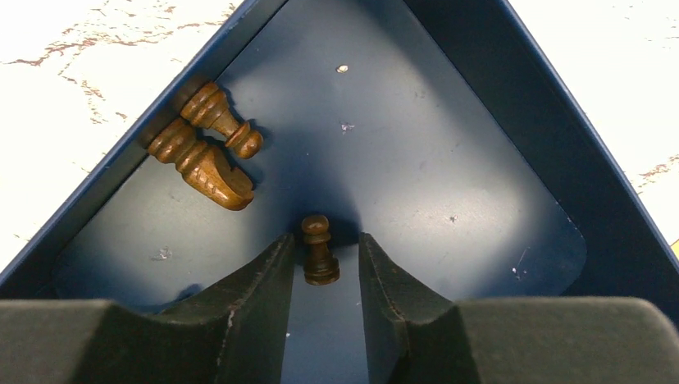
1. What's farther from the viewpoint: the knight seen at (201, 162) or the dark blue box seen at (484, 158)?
The dark blue box
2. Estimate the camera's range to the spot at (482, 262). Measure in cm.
17 centimeters
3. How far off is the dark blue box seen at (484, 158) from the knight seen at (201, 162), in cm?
11 centimeters
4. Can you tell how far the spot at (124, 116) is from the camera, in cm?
13 centimeters
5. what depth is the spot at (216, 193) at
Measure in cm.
12 centimeters
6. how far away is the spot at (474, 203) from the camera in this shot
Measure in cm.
16 centimeters
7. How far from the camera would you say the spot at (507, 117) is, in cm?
13 centimeters
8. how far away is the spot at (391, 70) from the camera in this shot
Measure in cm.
13 centimeters
